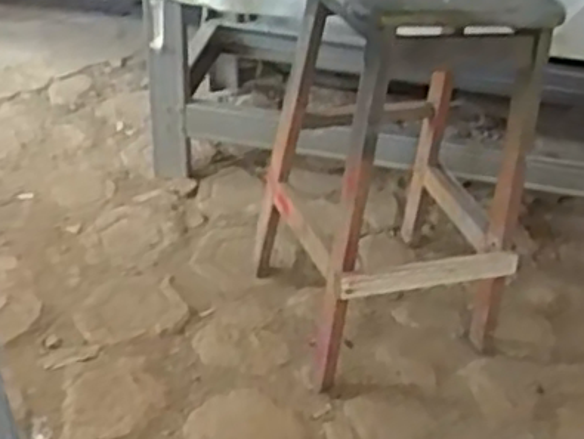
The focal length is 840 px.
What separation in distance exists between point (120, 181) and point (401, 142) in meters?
0.592

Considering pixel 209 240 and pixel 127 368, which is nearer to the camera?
pixel 127 368

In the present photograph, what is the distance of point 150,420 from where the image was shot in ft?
3.934

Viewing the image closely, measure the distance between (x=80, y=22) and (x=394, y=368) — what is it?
4.555ft

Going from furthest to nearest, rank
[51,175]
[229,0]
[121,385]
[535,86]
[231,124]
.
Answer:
[231,124]
[51,175]
[229,0]
[121,385]
[535,86]

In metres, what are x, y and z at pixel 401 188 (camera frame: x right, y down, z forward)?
(0.214, -0.061, 1.641)

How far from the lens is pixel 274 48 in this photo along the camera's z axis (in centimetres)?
198.0

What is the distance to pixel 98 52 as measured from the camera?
2.187 metres

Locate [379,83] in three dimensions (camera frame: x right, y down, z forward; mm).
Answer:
(108, -169, 1047)

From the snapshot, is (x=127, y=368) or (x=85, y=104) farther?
(x=85, y=104)

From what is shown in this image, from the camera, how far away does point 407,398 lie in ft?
4.080

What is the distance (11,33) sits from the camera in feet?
7.491

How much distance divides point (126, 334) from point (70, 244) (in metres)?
0.276

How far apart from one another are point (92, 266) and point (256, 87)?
668 millimetres

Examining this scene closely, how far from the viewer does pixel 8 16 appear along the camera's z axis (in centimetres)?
236.3

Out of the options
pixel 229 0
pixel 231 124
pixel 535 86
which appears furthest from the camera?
pixel 231 124

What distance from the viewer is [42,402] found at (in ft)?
4.131

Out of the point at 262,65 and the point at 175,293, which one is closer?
the point at 175,293

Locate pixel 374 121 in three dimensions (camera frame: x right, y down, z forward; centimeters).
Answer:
(10.3, -12.1, 105.0)

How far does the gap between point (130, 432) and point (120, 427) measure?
0.020 m

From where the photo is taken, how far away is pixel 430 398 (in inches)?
50.08

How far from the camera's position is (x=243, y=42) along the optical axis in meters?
1.990

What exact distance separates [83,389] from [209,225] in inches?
16.58
